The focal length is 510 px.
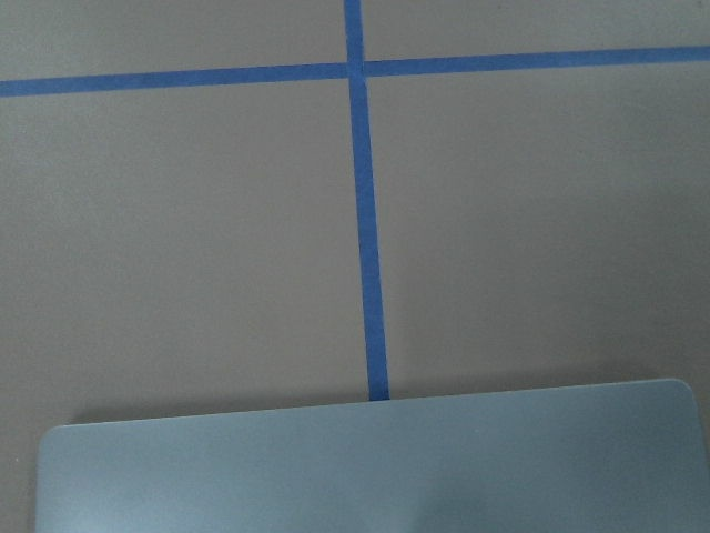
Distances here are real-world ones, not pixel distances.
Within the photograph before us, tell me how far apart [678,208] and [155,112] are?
29.1cm

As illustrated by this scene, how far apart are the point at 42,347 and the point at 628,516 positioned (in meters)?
0.29

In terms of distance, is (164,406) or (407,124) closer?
(164,406)

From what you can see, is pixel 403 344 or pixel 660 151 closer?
pixel 403 344

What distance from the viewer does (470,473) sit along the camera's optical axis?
0.790 ft

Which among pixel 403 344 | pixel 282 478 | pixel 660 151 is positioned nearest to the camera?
pixel 282 478

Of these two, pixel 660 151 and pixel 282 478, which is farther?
pixel 660 151

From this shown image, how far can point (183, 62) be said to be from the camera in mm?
295

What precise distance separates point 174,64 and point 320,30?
0.09 meters

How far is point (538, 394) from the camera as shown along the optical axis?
0.25 m

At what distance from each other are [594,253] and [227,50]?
0.764ft

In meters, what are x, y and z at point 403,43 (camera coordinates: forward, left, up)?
(0.298, -0.028, 0.130)

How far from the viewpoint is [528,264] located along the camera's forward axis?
0.27 meters

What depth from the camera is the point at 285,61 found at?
0.968 ft

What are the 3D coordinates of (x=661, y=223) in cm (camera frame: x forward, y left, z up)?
(27.6, -16.5, 2.4)

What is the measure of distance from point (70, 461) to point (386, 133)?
22.8 cm

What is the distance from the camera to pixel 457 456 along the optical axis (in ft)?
0.80

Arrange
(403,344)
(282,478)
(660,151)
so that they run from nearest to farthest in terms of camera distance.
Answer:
1. (282,478)
2. (403,344)
3. (660,151)

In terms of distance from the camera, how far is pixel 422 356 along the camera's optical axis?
26.0cm

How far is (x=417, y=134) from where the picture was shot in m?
0.29

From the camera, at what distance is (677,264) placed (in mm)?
271

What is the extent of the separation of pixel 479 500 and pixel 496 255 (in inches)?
4.72

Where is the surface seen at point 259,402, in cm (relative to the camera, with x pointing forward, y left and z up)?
(25.5, 4.7, -6.6)
